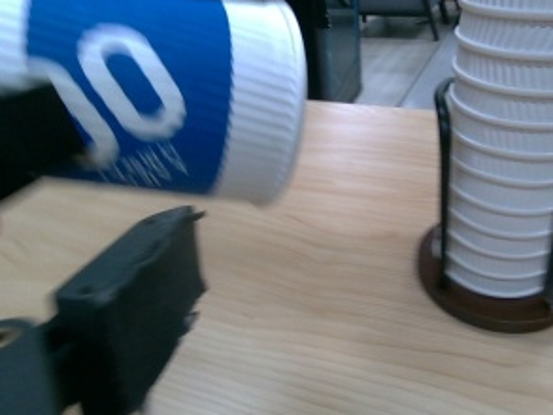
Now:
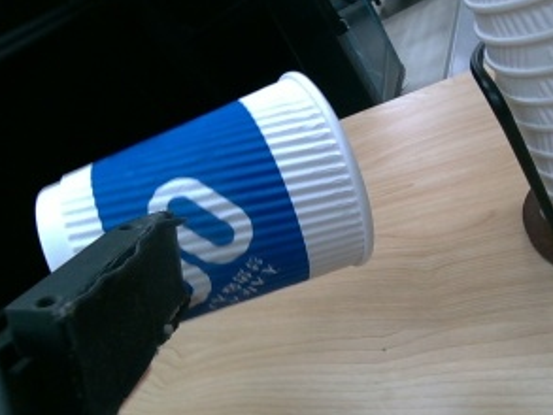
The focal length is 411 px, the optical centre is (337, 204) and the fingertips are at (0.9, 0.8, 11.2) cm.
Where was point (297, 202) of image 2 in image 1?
[236, 114]
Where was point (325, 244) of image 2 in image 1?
[244, 166]
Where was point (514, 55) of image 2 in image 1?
[475, 97]
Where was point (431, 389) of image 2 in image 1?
[279, 364]
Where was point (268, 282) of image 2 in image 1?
[175, 181]
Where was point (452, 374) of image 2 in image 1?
[303, 357]
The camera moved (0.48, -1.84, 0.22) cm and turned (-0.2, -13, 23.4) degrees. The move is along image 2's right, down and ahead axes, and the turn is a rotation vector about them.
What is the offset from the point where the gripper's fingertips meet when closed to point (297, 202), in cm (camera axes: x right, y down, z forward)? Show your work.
Match in image 1: (236, 114)
Lens distortion: small
Without the rotation = (236, 114) rotated by (0.2, 13, -23.4) degrees = (302, 143)
Parallax in y = 143 - 202 = -59 px
Pixels from centre = 143 - 204 = -61 px
Depth = (focal length * move down - pixels from centre * move ahead) / parallax = (411 * (-1.84) - (-61) * 0.22) / (-59) = (-756.24 - (-13.42)) / (-59) = -742.82 / (-59) = 12.6 cm
Right of the camera = (x - centre x) * depth / focal length = (297 - 337) * 12.6 / 411 = -1.2 cm
Down from the camera = (y - centre y) * depth / focal length = (202 - 204) * 12.6 / 411 = -0.1 cm
From the fingertips = (right, down, depth) - fingertips = (-1.2, -0.1, 12.6) - (0.9, 0.8, 11.2) = (-2.1, -0.9, 1.4) cm
Between the fingers? no
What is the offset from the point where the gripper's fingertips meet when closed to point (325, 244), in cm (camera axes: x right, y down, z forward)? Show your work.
Match in image 1: (244, 166)
Lens distortion: small
Without the rotation = (244, 166) rotated by (0.2, 13, -23.4) degrees = (329, 186)
Parallax in y = 186 - 244 = -58 px
Pixels from centre = 186 - 204 = -18 px
Depth = (focal length * move down - pixels from centre * move ahead) / parallax = (411 * (-1.84) - (-18) * 0.22) / (-58) = (-756.24 - (-3.96)) / (-58) = -752.28 / (-58) = 13.0 cm
Right of the camera = (x - centre x) * depth / focal length = (325 - 337) * 13.0 / 411 = -0.4 cm
Down from the camera = (y - centre y) * depth / focal length = (244 - 204) * 13.0 / 411 = 1.3 cm
From the fingertips = (right, down, depth) - fingertips = (-0.4, 1.3, 13.0) - (0.9, 0.8, 11.2) = (-1.3, 0.5, 1.8) cm
Between the fingers? no
